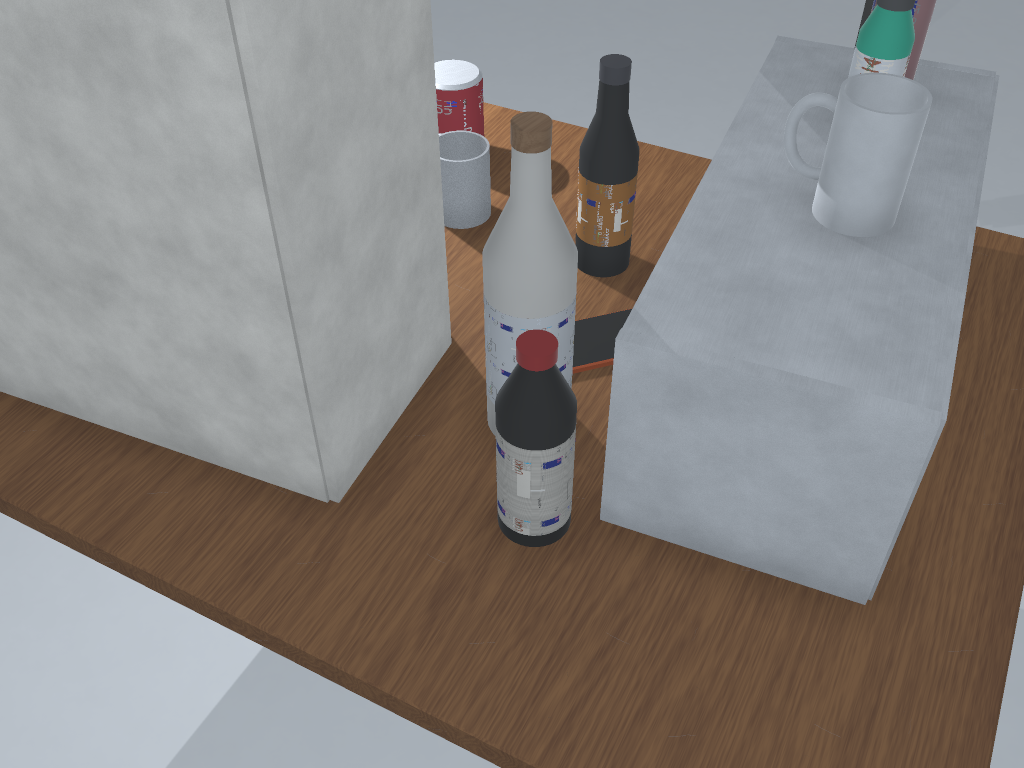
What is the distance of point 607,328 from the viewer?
3.278ft

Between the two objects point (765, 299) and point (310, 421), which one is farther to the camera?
point (310, 421)

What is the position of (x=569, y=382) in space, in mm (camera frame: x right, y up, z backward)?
(50, 1, -868)

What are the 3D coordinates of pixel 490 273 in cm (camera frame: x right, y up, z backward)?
(-1.7, 8.6, -77.9)

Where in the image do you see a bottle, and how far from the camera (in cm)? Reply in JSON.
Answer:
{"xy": [608, 176], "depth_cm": 98.8}

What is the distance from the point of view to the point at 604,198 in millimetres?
1006

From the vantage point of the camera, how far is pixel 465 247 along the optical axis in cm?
111.5

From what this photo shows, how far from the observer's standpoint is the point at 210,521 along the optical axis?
2.733 feet

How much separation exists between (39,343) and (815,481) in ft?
2.141

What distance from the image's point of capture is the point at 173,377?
81.6cm

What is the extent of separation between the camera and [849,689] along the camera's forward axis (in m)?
0.718

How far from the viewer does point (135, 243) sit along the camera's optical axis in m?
0.722

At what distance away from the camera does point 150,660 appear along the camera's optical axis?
5.796 ft

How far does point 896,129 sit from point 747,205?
13.4 cm

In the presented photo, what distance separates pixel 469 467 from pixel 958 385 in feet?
1.552

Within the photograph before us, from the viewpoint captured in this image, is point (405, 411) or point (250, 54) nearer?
point (250, 54)

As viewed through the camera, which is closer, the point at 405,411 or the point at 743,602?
the point at 743,602

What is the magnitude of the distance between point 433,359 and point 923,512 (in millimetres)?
458
